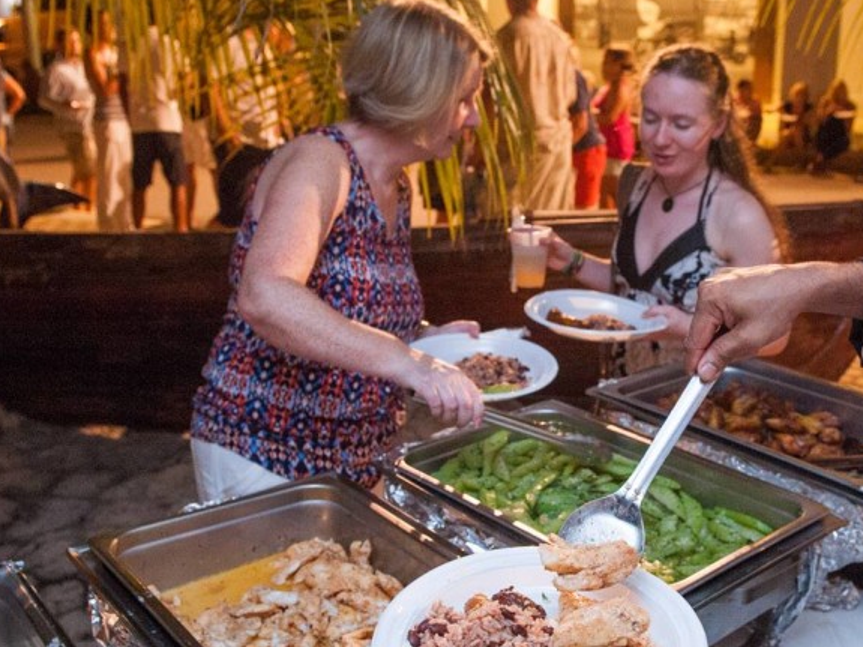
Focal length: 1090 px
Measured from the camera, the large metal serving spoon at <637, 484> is 38 inches away.
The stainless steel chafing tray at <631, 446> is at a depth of 50 inches.
